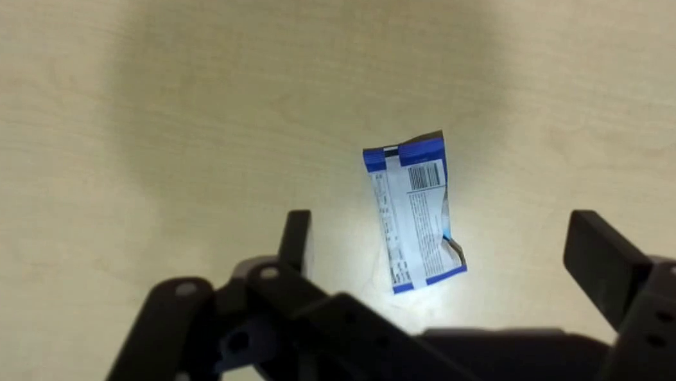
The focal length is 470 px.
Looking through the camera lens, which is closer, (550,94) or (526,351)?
(526,351)

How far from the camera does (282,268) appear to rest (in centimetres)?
11.9

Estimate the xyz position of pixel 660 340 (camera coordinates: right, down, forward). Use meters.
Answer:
(0.059, 0.027, 0.085)

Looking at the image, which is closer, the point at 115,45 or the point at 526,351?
the point at 526,351

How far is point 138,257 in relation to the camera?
487 millimetres

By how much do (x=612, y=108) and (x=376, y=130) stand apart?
0.649ft

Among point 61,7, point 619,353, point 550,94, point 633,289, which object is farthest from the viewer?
point 61,7

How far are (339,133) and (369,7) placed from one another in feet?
0.36

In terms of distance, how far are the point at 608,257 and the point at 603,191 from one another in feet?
1.02

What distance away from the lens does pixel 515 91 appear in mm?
393

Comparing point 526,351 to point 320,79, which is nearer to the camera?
point 526,351

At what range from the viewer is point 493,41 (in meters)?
0.39

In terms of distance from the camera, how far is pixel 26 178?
1.578ft

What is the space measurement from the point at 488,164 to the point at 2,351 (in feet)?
1.85

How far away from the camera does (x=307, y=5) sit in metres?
0.40

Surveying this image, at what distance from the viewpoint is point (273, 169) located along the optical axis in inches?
17.41

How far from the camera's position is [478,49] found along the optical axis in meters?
0.39

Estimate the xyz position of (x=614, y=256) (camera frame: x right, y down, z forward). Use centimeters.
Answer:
(7.8, 1.8, 13.0)

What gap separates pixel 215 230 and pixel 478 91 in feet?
0.92

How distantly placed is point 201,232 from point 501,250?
0.945 feet

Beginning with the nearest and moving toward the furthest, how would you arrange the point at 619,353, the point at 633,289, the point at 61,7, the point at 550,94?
the point at 619,353 → the point at 633,289 → the point at 550,94 → the point at 61,7

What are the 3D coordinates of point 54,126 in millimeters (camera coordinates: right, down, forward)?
(-273, -61, 461)

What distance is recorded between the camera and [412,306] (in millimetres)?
459
